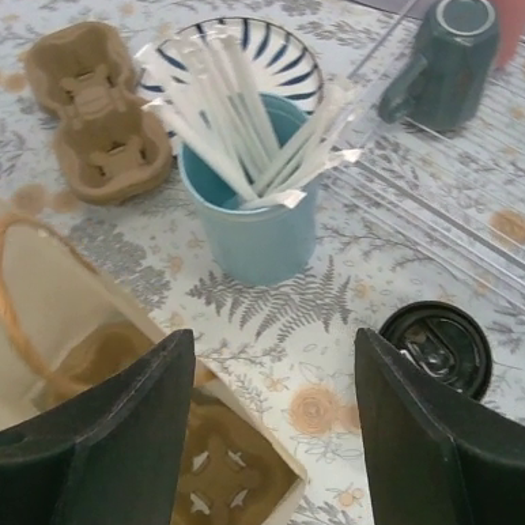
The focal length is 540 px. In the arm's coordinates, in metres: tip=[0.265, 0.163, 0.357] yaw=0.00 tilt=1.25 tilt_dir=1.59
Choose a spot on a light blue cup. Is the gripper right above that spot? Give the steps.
Light blue cup: pixel (264, 246)
Where the gripper would land: (299, 442)
Error right in the picture ≈ -0.025 m
Error up in the picture ≈ 0.144 m
Picture right, in the arm's axes = (cos(yaw), sin(yaw)) = (cos(0.00), sin(0.00)) = (1.000, 0.000)
Picture up, in the arm's axes = (-sin(yaw), cos(yaw)) = (0.000, 1.000)
Move = error right × picture right + error up × picture up = -0.025 × (1.000, 0.000) + 0.144 × (0.000, 1.000) = (-0.025, 0.144) m
Target = tip + move = (0.265, 0.163) + (-0.025, 0.144) = (0.240, 0.307) m
Distance to move = √((-0.025)² + 0.144²) = 0.146 m
Lined up (within 0.02 m)? 0.146 ≥ 0.02, so no
